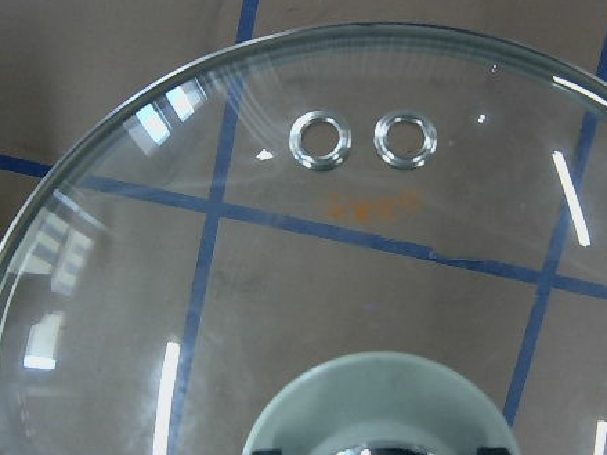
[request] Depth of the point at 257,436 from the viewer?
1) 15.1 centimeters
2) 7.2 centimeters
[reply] 1) 15.1 centimeters
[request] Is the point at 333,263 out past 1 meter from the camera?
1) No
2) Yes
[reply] 1) No
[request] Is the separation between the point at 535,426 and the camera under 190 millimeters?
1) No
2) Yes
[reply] 1) No
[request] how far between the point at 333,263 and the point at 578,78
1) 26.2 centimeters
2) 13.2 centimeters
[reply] 1) 26.2 centimeters
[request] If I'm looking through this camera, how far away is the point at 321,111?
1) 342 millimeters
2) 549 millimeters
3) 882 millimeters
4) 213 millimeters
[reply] 4) 213 millimeters
